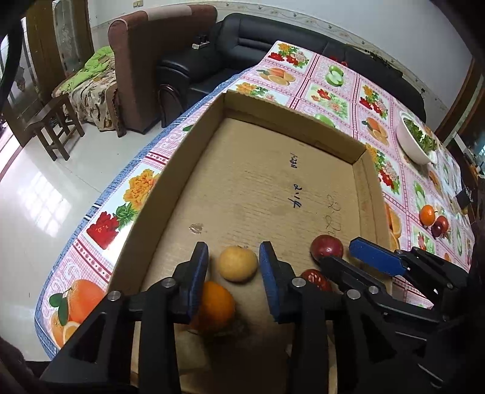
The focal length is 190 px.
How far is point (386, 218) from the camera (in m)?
0.142
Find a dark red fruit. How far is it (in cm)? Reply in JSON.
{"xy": [326, 245], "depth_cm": 13.0}
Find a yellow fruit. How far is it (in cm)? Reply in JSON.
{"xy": [239, 263], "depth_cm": 11.8}
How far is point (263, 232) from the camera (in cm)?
15.4
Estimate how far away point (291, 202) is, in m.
0.173
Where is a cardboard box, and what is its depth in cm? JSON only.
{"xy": [273, 182], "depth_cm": 18.2}
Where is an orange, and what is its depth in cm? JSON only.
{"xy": [217, 306], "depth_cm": 9.2}
